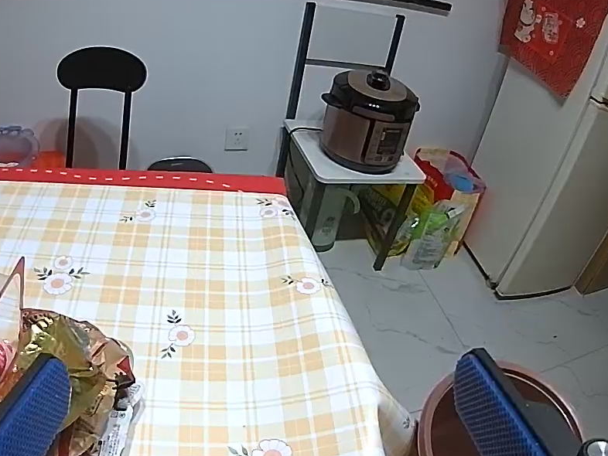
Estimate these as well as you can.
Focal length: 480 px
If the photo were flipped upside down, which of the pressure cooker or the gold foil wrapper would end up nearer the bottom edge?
the pressure cooker

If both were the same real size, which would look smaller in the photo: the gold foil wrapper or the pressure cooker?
the pressure cooker

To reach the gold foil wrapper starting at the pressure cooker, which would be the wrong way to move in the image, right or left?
right

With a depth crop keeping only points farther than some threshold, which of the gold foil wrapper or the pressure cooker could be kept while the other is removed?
the pressure cooker

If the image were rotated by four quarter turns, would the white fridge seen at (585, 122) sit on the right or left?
right

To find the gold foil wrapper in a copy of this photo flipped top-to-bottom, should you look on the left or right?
left

